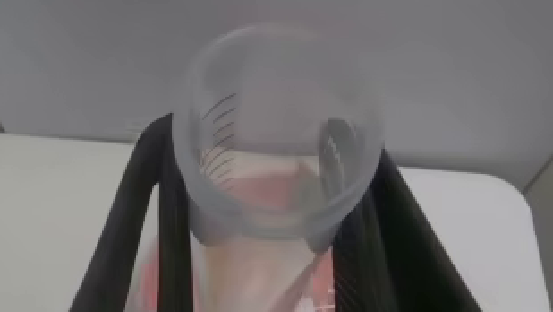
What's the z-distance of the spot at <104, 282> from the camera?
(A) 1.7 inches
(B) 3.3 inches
(B) 3.3 inches

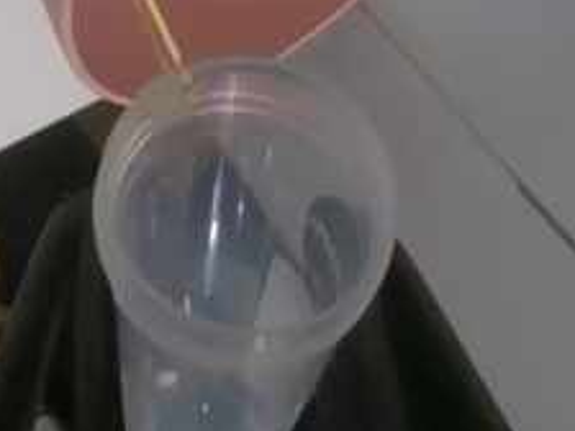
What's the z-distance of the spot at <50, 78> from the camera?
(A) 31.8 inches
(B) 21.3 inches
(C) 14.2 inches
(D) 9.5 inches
(C) 14.2 inches

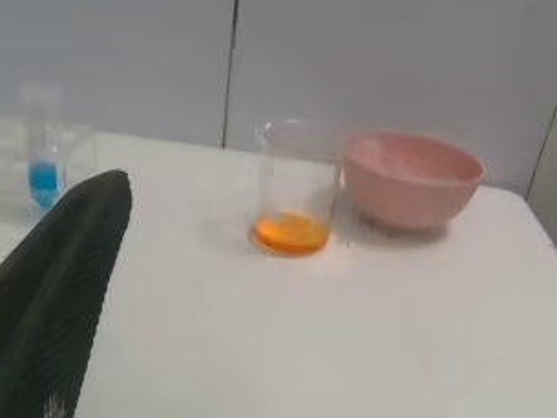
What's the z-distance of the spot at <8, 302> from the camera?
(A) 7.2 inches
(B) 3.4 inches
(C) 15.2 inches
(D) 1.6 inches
(B) 3.4 inches

